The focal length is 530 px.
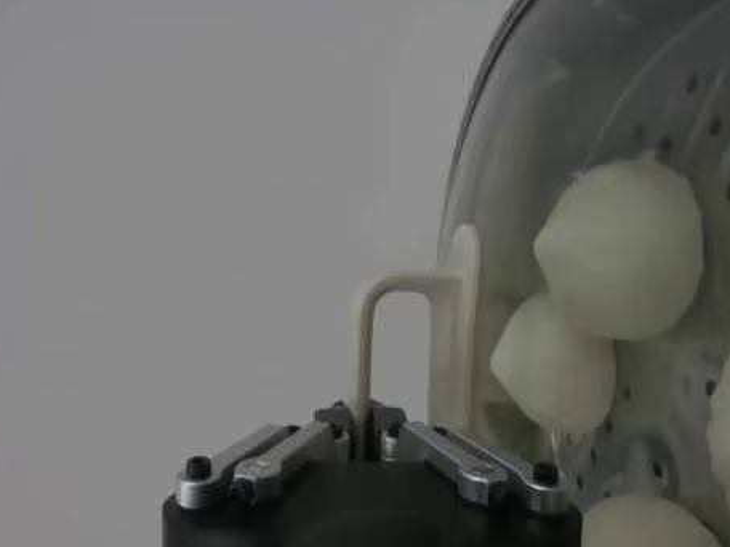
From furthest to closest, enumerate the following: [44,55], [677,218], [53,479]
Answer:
[53,479] → [44,55] → [677,218]

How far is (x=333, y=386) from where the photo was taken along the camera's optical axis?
0.53m

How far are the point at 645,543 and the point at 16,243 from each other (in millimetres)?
537

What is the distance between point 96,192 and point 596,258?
0.45 metres

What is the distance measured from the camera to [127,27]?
48.0cm

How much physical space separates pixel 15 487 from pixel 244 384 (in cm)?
25.6

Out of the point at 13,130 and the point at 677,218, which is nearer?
the point at 677,218

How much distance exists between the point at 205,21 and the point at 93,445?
0.43 m

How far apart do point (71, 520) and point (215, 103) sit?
445 mm

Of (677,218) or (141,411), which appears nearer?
(677,218)

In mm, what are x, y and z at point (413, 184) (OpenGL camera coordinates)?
(47, 87, -520)

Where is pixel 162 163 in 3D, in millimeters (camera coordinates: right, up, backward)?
(-196, 106, -499)

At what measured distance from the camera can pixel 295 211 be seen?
0.52m

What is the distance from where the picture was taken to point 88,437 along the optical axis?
1.692 feet

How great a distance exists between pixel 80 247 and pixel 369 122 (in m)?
0.30

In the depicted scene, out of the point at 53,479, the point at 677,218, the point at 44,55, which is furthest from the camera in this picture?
the point at 53,479

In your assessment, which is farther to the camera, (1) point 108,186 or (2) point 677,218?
(1) point 108,186

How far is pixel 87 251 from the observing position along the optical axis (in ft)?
1.63

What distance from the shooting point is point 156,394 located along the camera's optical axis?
520mm

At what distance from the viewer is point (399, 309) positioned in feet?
1.75

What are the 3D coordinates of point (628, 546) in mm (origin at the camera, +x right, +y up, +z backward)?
(99, -102, -200)

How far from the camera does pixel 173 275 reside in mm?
518

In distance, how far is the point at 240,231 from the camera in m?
0.52
